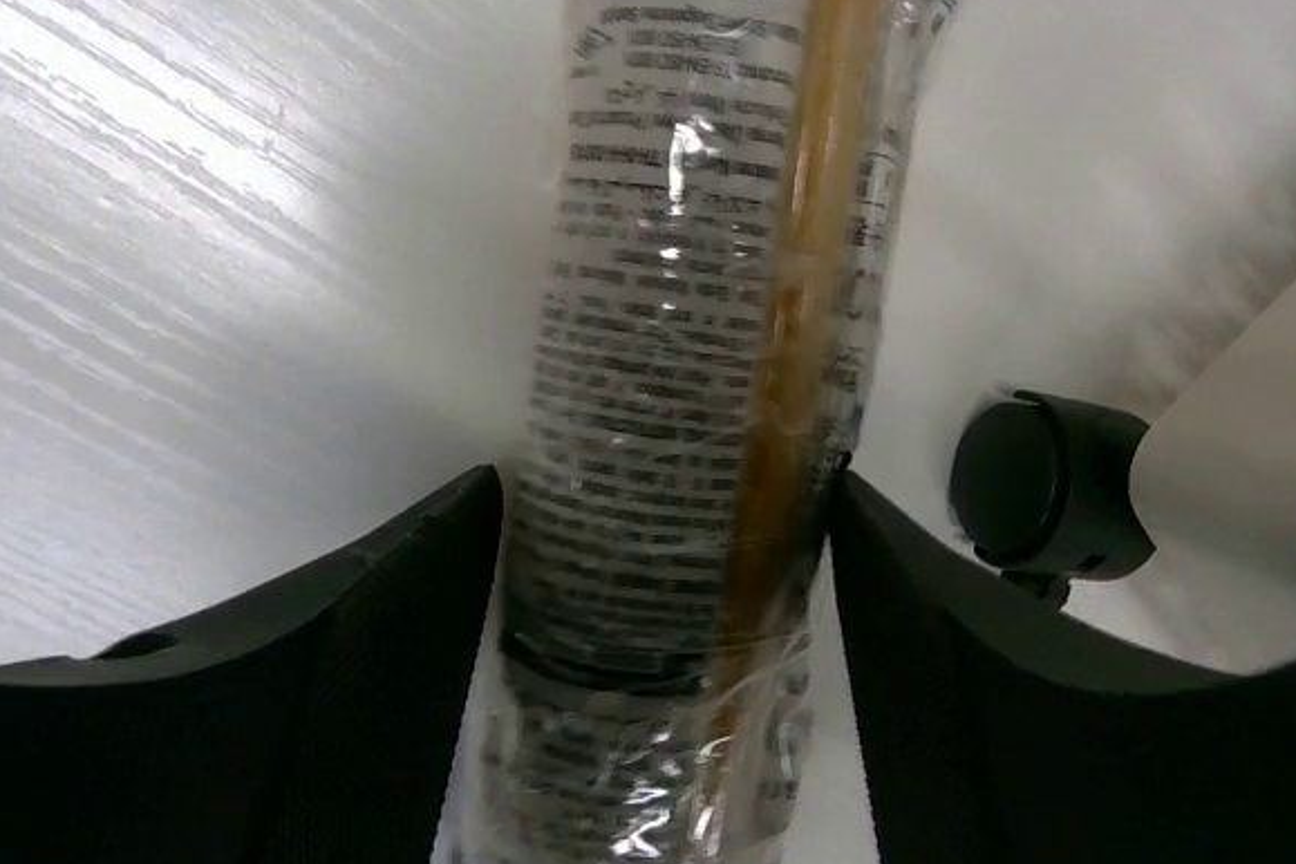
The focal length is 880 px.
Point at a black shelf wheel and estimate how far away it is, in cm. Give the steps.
Location: (1050, 486)
Opposite edges: (1046, 396), (1053, 586)
Span in pixels = √((1053 - 1046)² + (586 - 396)²) = 190 px
Real span ≈ 3.6 cm
Distance from the camera = focal length · real span / span in pixels = 880 · 3.6 / 190 = 16.7 cm
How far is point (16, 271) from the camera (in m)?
0.125
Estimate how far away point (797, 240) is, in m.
0.117
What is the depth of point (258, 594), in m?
0.092
